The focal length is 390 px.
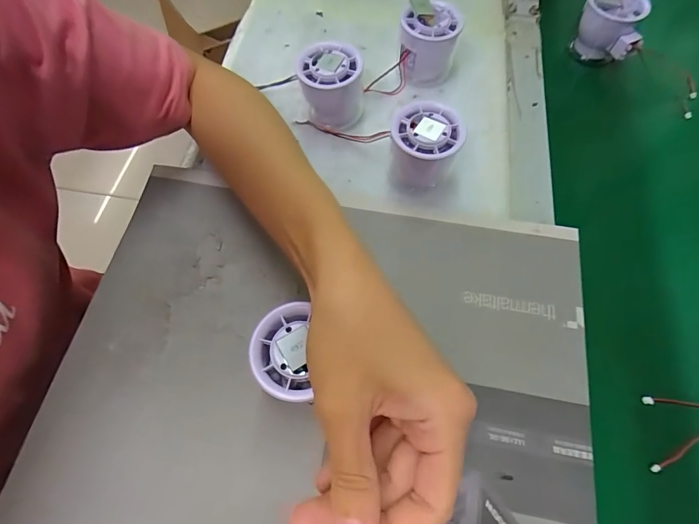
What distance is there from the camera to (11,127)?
0.768ft

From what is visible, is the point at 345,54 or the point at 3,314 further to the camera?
the point at 345,54

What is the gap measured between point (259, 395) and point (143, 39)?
0.848 ft

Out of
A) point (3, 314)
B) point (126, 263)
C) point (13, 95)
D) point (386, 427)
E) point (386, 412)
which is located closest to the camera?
point (386, 412)

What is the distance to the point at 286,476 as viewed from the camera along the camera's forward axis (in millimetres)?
258

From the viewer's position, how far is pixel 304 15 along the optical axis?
44.3 cm

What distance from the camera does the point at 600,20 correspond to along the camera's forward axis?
399 mm

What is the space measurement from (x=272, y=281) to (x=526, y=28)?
0.42 metres

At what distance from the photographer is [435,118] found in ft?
1.01

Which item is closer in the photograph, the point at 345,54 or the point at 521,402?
the point at 521,402

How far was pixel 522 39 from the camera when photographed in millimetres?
439

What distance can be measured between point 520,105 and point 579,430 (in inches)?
12.22

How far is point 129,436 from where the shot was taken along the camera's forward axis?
0.26 m

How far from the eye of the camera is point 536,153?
14.51 inches

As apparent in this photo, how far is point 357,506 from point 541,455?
0.15 metres

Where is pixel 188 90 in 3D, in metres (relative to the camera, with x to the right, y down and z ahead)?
(-0.123, -0.130, 0.296)

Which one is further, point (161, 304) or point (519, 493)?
point (161, 304)

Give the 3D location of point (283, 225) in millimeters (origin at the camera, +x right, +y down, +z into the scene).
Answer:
(-38, -21, 225)

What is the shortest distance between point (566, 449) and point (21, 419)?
1.385 ft

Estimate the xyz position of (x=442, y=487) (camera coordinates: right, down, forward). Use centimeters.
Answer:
(3.8, 9.2, 15.8)

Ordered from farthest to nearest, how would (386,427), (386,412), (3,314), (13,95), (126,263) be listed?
(126,263), (3,314), (13,95), (386,427), (386,412)

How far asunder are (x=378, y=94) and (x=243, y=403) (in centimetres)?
31.0

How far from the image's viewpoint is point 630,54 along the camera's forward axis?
0.40 metres
